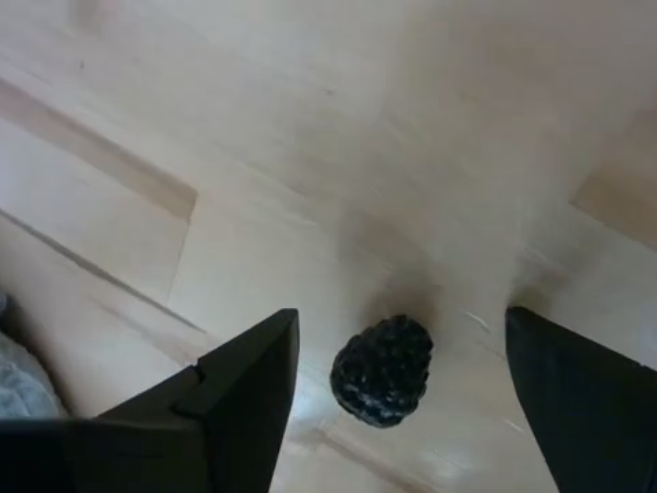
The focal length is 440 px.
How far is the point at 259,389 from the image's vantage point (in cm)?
7.8

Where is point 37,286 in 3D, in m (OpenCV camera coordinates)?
(-0.102, 0.014, 0.163)

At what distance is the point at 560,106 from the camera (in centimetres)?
8.3

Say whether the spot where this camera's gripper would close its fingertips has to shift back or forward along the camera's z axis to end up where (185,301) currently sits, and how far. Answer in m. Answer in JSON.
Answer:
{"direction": "forward", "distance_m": 0.032}

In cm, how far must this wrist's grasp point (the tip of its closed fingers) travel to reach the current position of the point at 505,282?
2.6

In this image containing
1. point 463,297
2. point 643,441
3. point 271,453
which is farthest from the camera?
point 463,297

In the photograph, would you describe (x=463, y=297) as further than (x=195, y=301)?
No

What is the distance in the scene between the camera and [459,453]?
12.6cm

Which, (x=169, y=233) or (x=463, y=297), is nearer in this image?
(x=463, y=297)

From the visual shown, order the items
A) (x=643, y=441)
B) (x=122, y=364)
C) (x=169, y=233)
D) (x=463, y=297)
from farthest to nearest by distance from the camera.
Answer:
(x=122, y=364) → (x=169, y=233) → (x=463, y=297) → (x=643, y=441)

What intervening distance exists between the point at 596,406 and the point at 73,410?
19.4 cm

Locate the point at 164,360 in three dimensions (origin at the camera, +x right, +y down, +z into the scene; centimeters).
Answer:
(-5.5, 3.9, 15.4)

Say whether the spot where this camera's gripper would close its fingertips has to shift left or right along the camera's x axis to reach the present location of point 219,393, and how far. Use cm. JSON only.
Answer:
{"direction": "left", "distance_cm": 3.5}

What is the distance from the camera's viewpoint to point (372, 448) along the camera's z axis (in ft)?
0.448

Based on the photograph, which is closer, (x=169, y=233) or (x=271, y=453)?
(x=271, y=453)

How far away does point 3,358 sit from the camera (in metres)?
0.165

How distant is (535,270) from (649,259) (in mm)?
23

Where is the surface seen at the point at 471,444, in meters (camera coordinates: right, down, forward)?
(0.041, 0.057, 0.123)

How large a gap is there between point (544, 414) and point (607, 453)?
0.062 feet

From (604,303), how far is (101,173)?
0.449 feet

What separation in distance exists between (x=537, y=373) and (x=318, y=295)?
58 millimetres

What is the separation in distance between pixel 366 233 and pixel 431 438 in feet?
0.214

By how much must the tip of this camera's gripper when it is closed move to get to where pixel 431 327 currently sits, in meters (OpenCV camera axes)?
(0.008, 0.001, 0.004)

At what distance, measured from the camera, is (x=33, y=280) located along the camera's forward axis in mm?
163

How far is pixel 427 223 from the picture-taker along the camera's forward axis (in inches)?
4.04

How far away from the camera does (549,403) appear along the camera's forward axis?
82mm

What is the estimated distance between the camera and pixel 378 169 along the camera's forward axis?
0.102 meters
